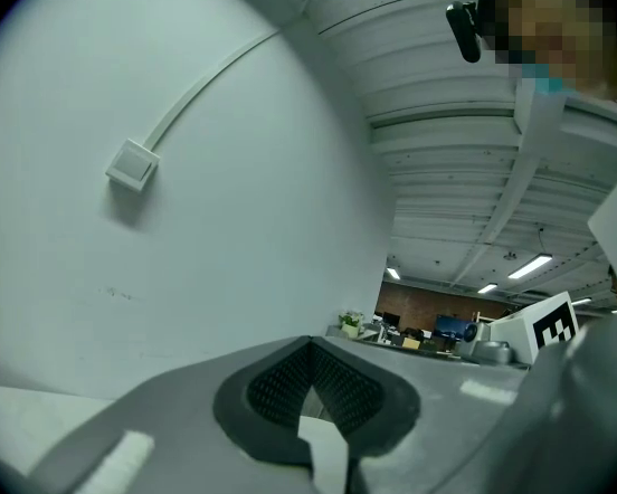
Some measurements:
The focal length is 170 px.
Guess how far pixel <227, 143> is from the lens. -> 15.9in from the camera.
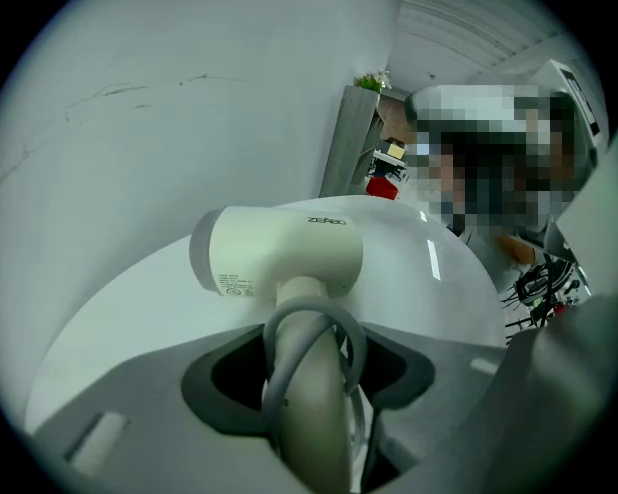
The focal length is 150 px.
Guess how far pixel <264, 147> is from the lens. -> 10.3in from the camera.
